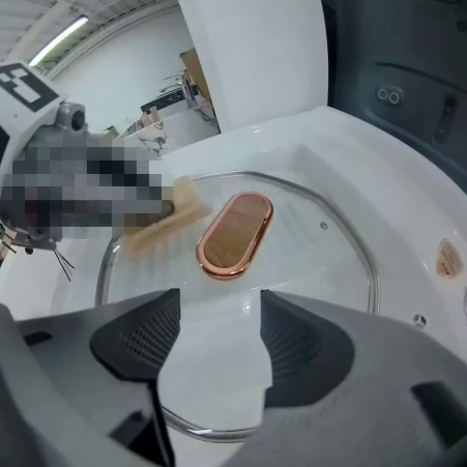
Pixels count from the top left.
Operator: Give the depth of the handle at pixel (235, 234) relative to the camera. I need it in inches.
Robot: around 4.1 in
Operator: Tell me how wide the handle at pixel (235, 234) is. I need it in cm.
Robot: around 3.5 cm
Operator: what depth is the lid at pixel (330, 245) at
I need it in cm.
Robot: around 16.6 cm
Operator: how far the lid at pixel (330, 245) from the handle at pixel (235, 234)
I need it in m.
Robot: around 0.143 m
